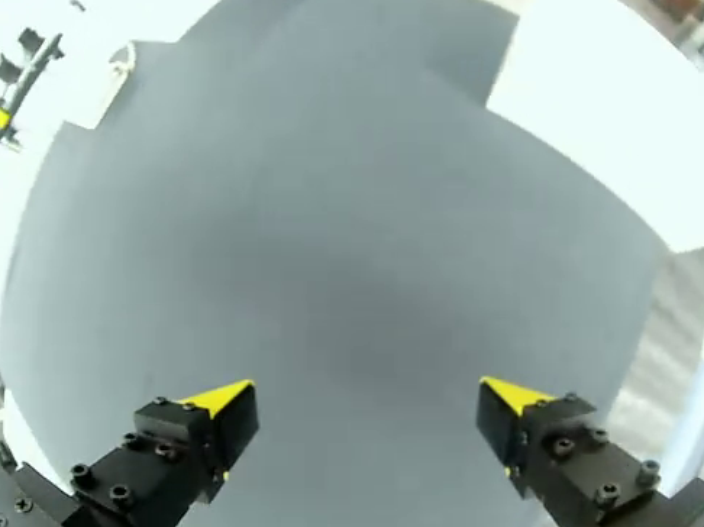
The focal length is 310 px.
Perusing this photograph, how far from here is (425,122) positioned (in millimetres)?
338

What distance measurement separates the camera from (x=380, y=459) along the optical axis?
0.923 ft

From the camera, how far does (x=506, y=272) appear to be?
30.2cm

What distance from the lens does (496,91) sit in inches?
12.91

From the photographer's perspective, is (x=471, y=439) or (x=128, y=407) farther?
(x=128, y=407)

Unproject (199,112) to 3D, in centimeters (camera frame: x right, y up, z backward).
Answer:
(-22.7, 22.3, -37.4)

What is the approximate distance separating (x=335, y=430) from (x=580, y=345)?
0.974ft

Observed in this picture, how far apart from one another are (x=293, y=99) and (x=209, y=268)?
24.0cm

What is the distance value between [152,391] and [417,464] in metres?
0.339

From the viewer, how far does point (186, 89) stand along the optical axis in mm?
387

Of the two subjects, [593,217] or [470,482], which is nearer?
[470,482]

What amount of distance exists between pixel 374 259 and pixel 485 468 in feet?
0.890

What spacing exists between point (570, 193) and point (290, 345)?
14.93 inches

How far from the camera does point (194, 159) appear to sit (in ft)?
1.182

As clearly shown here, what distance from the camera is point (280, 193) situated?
339mm

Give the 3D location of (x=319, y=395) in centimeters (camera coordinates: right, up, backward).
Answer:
(-3.5, -13.8, -29.9)

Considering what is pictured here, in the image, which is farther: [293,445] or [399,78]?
[399,78]

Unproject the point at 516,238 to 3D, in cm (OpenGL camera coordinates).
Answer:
(18.2, 2.9, -30.6)

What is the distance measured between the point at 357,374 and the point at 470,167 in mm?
261

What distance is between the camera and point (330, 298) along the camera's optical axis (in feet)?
1.032

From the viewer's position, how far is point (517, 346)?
0.288 meters
